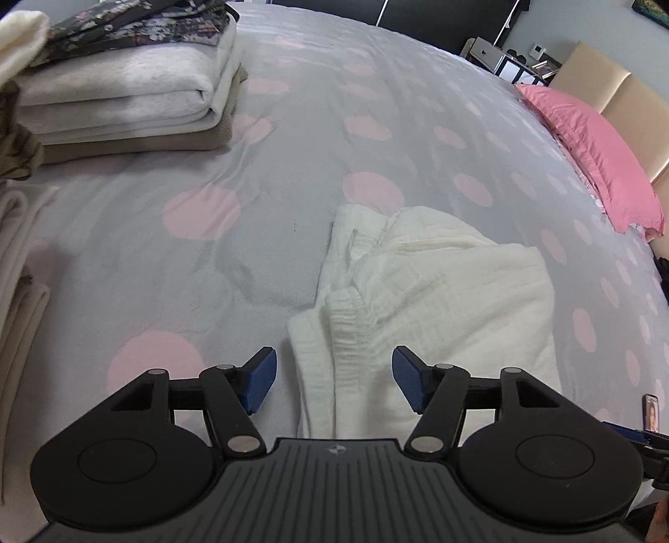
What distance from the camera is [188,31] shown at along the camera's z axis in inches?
7.46

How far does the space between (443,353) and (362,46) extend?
895 mm

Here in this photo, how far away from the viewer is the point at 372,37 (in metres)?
0.846

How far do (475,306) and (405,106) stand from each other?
47.5 cm

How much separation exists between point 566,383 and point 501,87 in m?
1.305

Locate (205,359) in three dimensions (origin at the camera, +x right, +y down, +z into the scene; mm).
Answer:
(-91, 56, 195)

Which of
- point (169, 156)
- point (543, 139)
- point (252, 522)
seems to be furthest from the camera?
point (543, 139)

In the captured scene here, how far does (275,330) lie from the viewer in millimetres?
221

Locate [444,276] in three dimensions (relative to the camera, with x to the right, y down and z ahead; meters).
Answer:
(0.067, 0.000, 0.190)

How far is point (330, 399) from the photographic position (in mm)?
159

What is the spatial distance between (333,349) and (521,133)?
0.873 m

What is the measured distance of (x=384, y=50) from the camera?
75.5cm

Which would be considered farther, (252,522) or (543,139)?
(543,139)

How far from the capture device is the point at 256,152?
31.9cm

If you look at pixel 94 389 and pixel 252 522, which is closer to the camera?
pixel 252 522

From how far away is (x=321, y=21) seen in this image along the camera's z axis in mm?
839

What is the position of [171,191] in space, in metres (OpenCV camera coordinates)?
(-0.158, -0.082, 0.258)

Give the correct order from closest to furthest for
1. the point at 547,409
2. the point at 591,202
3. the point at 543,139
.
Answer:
the point at 547,409
the point at 591,202
the point at 543,139

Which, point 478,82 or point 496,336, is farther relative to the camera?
point 478,82

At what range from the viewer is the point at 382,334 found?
0.172 metres

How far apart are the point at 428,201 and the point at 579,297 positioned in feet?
0.929

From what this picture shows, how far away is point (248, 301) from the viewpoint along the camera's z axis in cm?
22.7

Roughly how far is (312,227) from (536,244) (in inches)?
13.39
